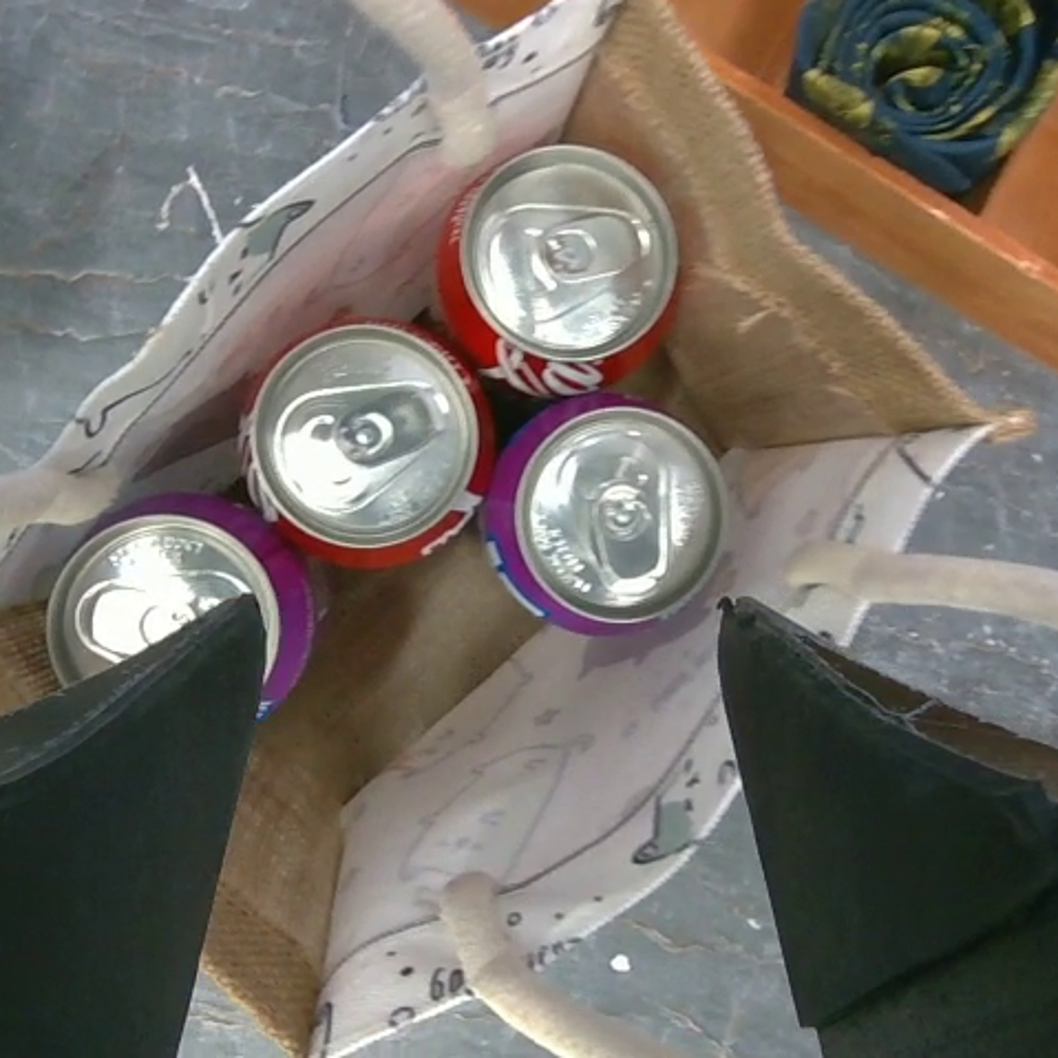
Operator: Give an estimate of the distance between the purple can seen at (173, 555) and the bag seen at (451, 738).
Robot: About 13.4 centimetres
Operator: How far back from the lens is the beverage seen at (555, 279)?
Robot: About 21.3 centimetres
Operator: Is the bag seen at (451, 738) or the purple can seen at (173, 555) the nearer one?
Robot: The purple can
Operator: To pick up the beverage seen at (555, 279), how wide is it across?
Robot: About 6.0 centimetres
